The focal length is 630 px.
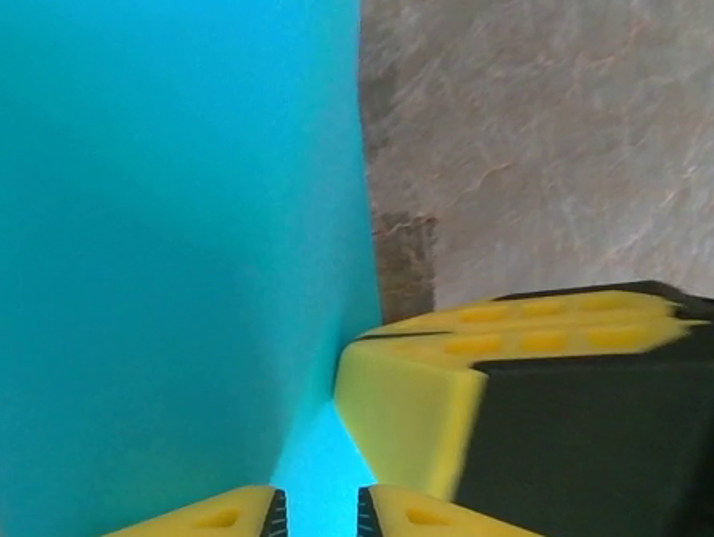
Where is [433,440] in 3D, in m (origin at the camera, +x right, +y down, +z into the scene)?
(0.013, 0.029, 0.106)

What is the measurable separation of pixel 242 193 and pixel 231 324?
0.077ft

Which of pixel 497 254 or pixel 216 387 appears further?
pixel 497 254

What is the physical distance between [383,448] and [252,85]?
0.069m

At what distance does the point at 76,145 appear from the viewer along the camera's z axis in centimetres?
8.7

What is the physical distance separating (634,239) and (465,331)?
124mm

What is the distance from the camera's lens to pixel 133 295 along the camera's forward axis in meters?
0.097

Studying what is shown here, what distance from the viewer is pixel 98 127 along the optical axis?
0.289ft

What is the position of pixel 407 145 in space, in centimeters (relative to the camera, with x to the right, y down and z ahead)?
(1.1, -2.6, 13.7)

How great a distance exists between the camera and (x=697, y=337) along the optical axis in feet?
0.335

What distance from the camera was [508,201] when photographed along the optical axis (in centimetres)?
16.7

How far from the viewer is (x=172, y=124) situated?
96mm

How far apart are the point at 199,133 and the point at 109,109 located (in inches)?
0.60

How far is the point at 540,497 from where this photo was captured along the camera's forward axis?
0.101 m

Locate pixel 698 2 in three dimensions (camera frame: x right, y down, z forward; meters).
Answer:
(0.115, -0.090, 0.221)

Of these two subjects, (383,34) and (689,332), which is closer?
(689,332)

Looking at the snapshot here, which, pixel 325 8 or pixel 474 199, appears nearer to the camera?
pixel 325 8

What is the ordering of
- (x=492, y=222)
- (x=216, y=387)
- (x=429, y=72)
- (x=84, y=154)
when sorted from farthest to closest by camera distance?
(x=492, y=222)
(x=429, y=72)
(x=216, y=387)
(x=84, y=154)

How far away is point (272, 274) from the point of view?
116 millimetres

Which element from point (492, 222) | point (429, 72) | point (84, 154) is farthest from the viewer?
point (492, 222)

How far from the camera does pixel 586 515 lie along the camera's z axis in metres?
0.100

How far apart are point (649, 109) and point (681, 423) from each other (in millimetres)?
149

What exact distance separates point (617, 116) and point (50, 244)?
0.560 feet
